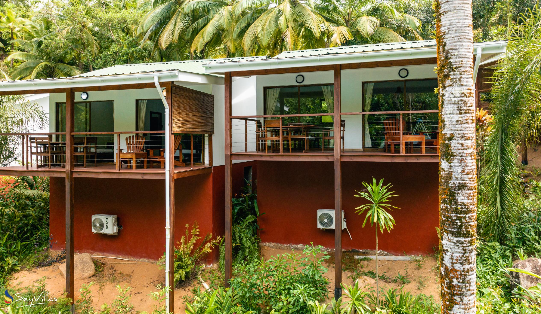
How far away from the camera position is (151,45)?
20094mm

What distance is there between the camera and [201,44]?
16.8 metres

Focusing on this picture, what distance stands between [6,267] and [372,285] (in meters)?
9.03

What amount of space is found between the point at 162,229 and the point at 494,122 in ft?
26.7

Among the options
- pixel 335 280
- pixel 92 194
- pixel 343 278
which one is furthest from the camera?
pixel 92 194

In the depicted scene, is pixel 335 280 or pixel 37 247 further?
pixel 37 247

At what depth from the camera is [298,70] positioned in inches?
273

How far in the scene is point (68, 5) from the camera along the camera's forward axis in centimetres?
1920

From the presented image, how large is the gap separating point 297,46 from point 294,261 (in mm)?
11723

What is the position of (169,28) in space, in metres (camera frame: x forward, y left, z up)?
(17.77, 5.23, 6.63)

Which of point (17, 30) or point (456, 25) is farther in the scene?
point (17, 30)

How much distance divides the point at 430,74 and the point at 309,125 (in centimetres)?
321

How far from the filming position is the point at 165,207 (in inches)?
344

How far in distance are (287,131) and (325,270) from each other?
408cm

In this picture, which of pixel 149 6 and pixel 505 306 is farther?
pixel 149 6

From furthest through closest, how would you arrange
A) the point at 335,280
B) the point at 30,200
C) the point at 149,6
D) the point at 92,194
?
1. the point at 149,6
2. the point at 30,200
3. the point at 92,194
4. the point at 335,280

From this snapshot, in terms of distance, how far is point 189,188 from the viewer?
8922 millimetres

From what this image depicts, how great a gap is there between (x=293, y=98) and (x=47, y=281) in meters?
7.78

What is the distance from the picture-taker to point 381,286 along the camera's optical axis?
729cm

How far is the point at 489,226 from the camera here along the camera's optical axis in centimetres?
709

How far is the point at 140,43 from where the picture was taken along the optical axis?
19.3 metres

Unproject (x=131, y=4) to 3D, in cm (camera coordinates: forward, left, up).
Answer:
(2247, 911, 999)

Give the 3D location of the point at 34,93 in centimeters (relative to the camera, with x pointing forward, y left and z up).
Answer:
(814, 560, 150)
